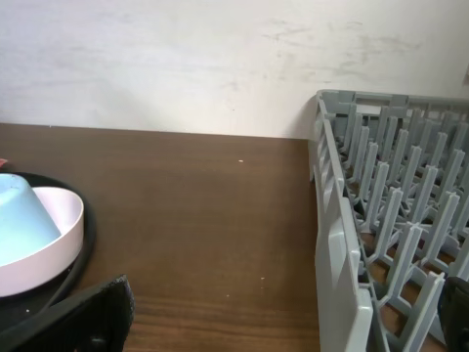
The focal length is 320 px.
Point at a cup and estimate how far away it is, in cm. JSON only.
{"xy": [14, 228], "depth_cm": 26.5}
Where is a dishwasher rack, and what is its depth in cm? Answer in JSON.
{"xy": [396, 151], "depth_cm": 49.3}
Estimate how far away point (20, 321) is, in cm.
26.1
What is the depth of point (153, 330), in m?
0.263
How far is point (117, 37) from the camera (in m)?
0.535
